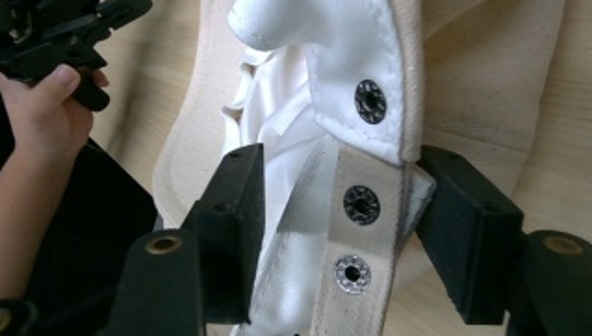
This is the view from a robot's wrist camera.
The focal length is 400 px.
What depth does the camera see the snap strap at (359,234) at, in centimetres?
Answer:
About 8.6 cm.
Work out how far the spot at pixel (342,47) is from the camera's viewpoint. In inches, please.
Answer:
Looks like 3.2 in.
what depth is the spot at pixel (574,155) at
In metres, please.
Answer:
Maybe 0.132 m.
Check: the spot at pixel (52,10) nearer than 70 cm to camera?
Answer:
Yes.
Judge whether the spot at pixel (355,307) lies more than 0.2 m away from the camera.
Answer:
No.
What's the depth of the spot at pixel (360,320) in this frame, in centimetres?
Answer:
Its depth is about 8.8 cm.
